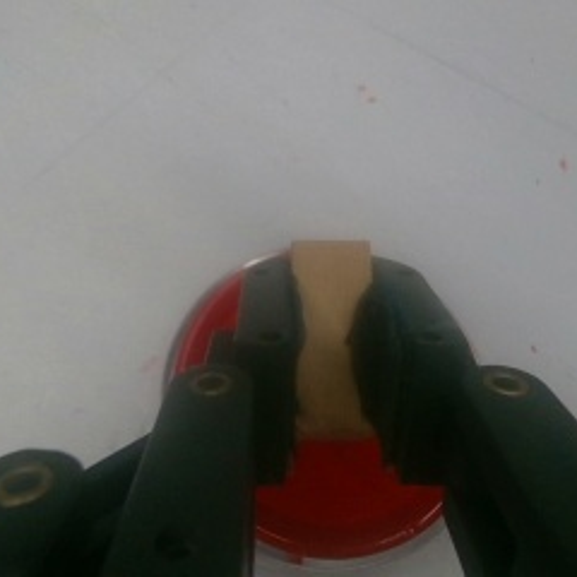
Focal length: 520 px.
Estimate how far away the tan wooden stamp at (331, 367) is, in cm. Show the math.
Physical size ≈ 3.8 cm
Edge pixels: (330, 241), (333, 438)
Size in pixels = √((333 - 330)² + (438 - 241)²) = 197 px
Depth = focal length × physical size / size in pixels = 520 × 3.8 / 197 = 10.0 cm
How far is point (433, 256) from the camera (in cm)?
16.1
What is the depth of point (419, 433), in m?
0.080
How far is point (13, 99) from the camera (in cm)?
17.6
